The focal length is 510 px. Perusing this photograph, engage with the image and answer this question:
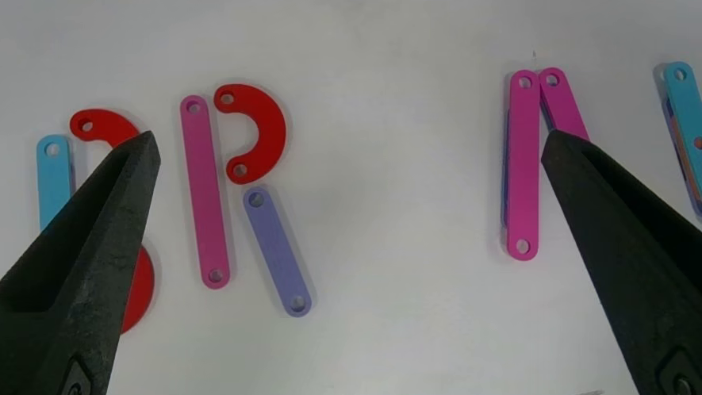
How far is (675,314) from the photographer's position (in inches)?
3.34

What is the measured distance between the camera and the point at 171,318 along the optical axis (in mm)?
320

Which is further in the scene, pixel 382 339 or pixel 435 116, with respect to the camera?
pixel 435 116

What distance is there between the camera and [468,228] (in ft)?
1.142

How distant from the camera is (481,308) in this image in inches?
13.41

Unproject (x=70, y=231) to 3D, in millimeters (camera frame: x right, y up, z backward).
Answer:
(-50, -6, -88)

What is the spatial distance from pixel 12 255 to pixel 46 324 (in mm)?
301

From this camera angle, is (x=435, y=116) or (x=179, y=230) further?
(x=435, y=116)

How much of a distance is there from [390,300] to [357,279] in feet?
0.082

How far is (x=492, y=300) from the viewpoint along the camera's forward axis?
342 millimetres

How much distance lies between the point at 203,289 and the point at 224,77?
145mm

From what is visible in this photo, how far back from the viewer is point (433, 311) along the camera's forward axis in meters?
0.337

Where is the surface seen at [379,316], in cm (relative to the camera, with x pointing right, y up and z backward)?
(1.8, -7.6, -33.4)

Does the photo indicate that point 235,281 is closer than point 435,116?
Yes

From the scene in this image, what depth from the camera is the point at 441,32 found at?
370mm

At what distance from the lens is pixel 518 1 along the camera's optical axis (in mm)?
380

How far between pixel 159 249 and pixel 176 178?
0.047 metres

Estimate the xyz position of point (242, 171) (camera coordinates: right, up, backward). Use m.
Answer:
(-0.073, 0.017, -0.339)

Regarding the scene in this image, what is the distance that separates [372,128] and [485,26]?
116 millimetres

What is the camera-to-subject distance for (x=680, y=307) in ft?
0.273
